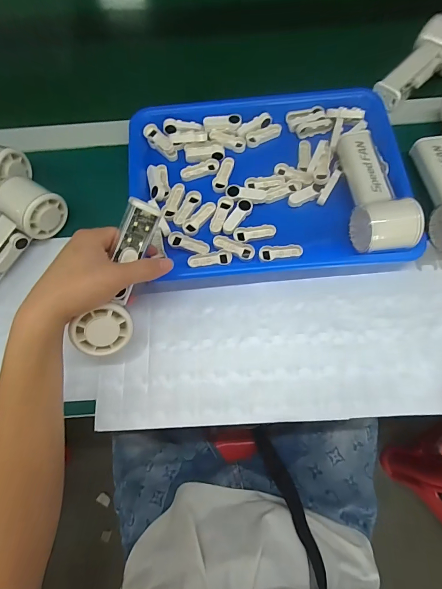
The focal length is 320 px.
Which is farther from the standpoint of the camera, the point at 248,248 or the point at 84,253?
the point at 248,248

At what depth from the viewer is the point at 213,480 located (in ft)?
1.571

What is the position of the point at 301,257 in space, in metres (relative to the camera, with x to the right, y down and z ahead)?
(0.094, -0.044, 0.380)

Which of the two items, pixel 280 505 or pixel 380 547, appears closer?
pixel 280 505

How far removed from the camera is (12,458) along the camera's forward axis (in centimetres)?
25.3

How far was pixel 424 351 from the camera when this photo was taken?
355mm

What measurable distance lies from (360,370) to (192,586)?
322mm

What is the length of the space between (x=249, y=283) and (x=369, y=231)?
140mm

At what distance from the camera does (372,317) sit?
0.367m

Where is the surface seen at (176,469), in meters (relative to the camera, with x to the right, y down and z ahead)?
(-0.071, 0.281, 0.518)

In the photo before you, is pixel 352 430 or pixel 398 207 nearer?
pixel 398 207

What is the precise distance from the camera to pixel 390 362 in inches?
13.98

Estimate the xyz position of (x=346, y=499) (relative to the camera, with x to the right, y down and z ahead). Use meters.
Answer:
(0.178, 0.291, 0.460)

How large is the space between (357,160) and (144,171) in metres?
0.260

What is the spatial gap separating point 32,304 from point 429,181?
1.475 ft

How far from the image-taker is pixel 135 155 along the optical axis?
0.413 m

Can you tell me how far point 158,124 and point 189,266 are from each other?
20.7 centimetres

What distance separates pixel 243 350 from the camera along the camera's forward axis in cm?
36.0

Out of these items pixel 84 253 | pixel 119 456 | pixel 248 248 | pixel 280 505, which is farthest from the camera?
pixel 119 456

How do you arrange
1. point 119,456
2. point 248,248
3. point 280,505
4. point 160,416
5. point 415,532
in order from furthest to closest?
point 415,532
point 119,456
point 280,505
point 248,248
point 160,416

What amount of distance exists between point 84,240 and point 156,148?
20.5cm

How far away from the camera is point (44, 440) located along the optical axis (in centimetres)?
26.4

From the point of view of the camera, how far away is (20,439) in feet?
0.829
